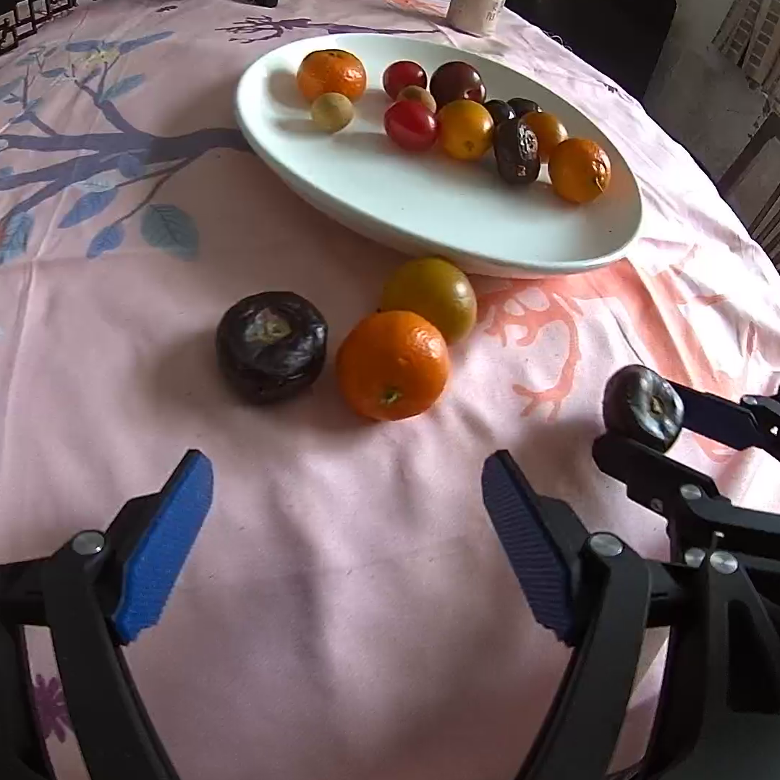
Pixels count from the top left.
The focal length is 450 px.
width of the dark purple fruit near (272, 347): 3.8 cm
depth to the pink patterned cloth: 14.7 cm
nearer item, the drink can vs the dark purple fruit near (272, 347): the dark purple fruit
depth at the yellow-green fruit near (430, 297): 16.0 cm
